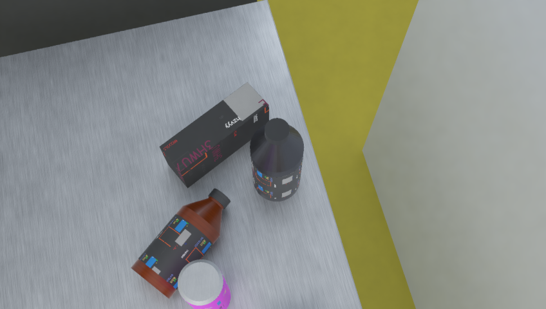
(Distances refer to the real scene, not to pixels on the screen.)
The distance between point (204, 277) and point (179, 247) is 0.095 m.
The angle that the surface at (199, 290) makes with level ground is 0 degrees.
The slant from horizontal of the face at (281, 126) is 0 degrees.
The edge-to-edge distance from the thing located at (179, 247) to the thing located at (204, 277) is 0.012 m.
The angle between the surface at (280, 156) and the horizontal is 59 degrees.
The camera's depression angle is 69 degrees.
